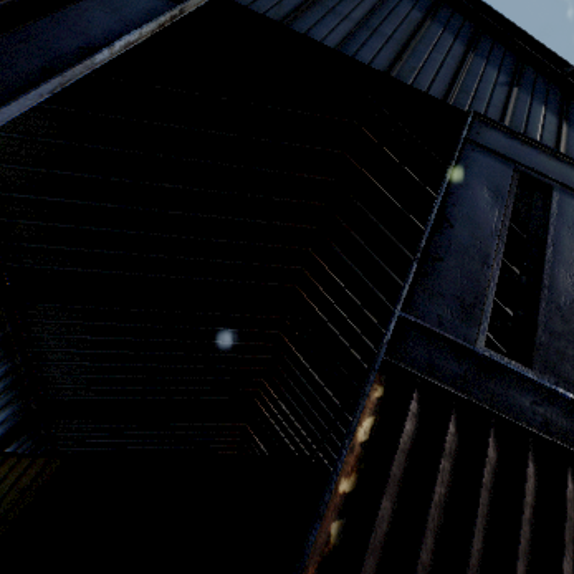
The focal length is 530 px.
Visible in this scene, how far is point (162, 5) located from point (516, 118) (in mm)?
7270

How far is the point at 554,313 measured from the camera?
706cm

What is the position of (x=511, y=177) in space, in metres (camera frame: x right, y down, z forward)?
(3.99, -1.93, 8.74)

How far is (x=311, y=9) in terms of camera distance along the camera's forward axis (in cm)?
1116

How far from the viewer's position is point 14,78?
302 inches

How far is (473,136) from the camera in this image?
9261 millimetres

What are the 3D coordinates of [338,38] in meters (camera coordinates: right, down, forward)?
(1.13, -5.22, 10.65)

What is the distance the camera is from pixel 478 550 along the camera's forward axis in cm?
510

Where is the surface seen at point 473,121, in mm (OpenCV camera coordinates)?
(3636, -3197, 9567)

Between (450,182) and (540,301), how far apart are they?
7.98 ft

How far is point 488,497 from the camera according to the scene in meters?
5.43

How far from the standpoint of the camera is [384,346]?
20.2 ft

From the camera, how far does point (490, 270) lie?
7.31 m

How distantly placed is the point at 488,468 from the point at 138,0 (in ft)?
30.9

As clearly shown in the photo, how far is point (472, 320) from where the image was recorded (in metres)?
6.71
